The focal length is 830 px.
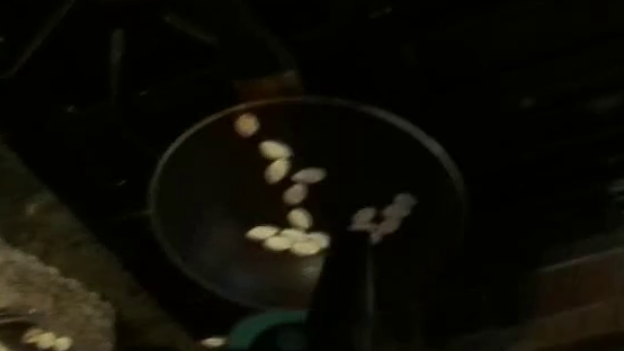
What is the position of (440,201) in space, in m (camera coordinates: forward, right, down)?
(0.510, 0.081, 0.017)

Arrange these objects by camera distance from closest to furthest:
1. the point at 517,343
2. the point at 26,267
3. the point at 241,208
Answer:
the point at 241,208 → the point at 517,343 → the point at 26,267

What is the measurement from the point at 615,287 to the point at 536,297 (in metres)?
0.062

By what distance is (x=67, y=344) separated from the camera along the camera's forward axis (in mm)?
729

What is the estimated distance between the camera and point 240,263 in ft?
1.909

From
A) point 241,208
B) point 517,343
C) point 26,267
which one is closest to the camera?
point 241,208

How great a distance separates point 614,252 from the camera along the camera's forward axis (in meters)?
0.634

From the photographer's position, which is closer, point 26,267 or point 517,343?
point 517,343

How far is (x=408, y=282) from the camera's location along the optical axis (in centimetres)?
55.5

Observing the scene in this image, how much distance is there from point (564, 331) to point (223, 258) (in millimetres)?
261

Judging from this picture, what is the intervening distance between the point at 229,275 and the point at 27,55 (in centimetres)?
18.8

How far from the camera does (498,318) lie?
25.07 inches

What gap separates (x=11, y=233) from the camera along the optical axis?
70.3cm

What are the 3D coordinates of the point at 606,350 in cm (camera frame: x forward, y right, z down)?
(59.1, 21.9, 13.1)

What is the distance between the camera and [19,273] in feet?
2.306

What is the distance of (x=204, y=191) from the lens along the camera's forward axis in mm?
545

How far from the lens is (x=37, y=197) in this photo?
2.200ft

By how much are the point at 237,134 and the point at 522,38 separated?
18.9cm

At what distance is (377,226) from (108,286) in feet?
0.971

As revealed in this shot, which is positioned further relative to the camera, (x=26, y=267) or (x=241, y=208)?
(x=26, y=267)

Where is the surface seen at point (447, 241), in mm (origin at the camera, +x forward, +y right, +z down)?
(523, 87, 42)

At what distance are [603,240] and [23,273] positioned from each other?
465 millimetres
